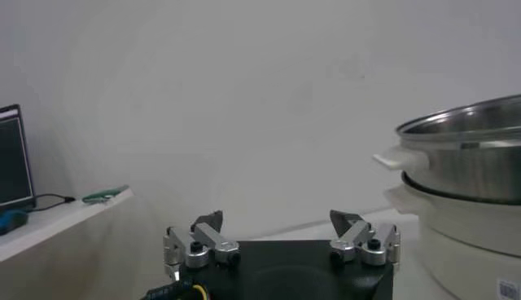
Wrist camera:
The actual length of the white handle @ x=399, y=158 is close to 72 mm.
